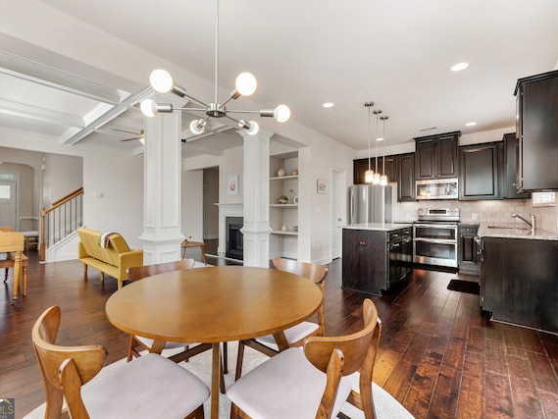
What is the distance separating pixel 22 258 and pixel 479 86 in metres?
6.13

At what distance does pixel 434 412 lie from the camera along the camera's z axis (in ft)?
5.21

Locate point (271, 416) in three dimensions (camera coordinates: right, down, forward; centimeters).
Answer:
(-3, 73, 95)

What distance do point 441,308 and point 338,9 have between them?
3249 mm

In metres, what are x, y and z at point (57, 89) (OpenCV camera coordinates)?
(-3.07, -1.65, 3.58)

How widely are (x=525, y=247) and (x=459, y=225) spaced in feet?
8.46

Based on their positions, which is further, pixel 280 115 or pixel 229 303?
pixel 280 115

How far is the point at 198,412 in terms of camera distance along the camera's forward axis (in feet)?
3.41

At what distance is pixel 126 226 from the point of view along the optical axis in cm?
688

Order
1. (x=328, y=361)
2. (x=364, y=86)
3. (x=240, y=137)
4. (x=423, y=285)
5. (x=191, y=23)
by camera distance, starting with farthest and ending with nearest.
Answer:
(x=240, y=137) > (x=423, y=285) > (x=364, y=86) > (x=191, y=23) > (x=328, y=361)

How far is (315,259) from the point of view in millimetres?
5462

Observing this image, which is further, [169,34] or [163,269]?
[169,34]

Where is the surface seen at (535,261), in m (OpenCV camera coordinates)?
(2.47, 0.50, 2.74)

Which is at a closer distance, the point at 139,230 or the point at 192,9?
the point at 192,9

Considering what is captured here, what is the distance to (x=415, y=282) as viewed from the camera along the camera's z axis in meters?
4.40

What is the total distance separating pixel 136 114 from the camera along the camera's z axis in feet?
14.5

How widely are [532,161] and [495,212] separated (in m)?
3.23

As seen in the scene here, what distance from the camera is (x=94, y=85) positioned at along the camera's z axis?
3.49m

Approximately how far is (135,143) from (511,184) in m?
7.75

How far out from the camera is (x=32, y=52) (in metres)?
2.05

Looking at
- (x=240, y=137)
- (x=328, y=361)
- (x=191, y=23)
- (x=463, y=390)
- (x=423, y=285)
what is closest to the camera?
(x=328, y=361)

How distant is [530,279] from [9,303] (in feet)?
18.5

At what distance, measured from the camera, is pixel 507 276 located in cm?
289
